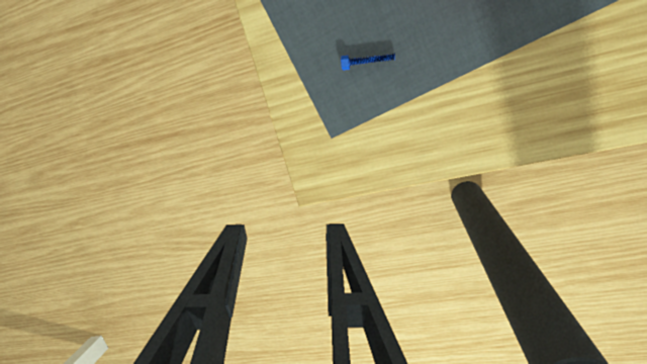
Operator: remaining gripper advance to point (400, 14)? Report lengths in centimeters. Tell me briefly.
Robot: Around 29.3 centimeters to go.
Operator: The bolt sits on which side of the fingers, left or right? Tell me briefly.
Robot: Should be right.
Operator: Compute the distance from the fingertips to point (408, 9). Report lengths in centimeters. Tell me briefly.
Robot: Point (408, 9) is 31.0 centimeters away.
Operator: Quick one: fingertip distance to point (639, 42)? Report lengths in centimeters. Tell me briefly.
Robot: My estimate: 39.7 centimeters.
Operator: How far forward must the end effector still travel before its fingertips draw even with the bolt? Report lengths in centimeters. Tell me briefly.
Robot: 27.4 centimeters or so.
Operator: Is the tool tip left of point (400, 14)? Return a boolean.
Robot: true
